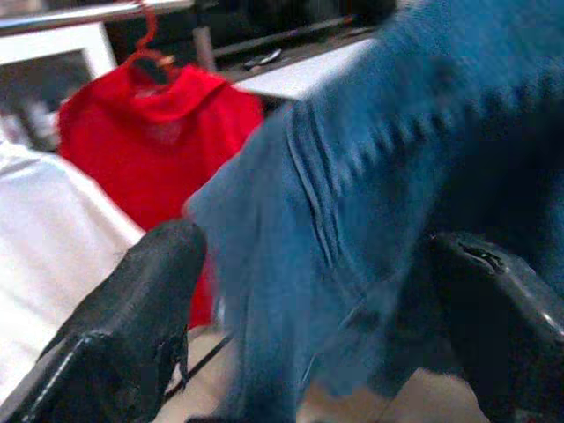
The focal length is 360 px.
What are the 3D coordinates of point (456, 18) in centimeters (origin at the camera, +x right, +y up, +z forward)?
(4.6, 5.1, 9.5)

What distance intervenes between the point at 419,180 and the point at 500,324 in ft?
0.19

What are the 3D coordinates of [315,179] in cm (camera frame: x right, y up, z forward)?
(1.0, 1.1, 12.2)

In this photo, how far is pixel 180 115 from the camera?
22.58 inches

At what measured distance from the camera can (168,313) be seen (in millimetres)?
73

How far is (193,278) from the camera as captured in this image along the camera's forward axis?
0.291 feet

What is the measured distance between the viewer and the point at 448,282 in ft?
0.29

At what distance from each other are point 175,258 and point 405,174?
7.9 centimetres

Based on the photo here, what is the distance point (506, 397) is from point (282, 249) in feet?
0.25

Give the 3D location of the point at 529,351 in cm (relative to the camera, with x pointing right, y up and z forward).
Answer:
(4.3, -2.5, 6.3)

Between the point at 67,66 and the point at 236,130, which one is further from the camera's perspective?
the point at 67,66

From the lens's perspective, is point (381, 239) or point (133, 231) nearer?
point (381, 239)

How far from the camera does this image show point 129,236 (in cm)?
47.5

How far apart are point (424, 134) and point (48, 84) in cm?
103.5

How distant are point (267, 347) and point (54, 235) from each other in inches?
16.68

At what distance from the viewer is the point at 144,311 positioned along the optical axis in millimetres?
65

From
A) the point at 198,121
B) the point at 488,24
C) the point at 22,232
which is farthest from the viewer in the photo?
the point at 198,121

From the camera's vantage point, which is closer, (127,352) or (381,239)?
(127,352)

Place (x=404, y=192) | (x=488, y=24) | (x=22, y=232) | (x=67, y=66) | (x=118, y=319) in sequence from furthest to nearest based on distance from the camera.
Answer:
(x=67, y=66)
(x=22, y=232)
(x=404, y=192)
(x=488, y=24)
(x=118, y=319)

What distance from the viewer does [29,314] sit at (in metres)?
0.44

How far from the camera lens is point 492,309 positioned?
0.240 feet

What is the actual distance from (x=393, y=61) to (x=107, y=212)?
43.6 centimetres

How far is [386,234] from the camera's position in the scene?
0.13 metres
